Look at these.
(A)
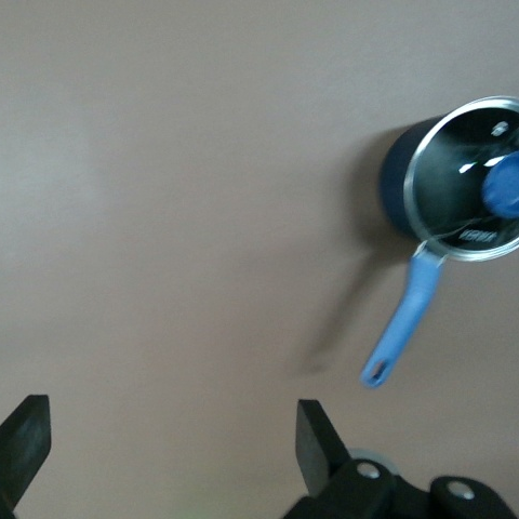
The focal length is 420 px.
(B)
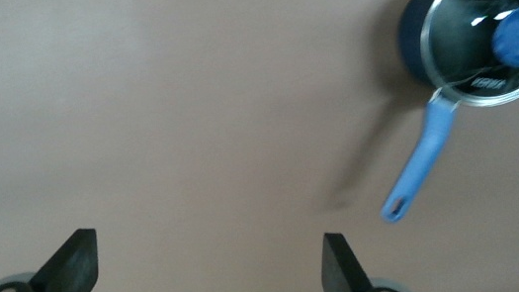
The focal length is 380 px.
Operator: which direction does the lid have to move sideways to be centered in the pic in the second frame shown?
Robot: Left
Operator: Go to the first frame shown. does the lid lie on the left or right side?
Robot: Right
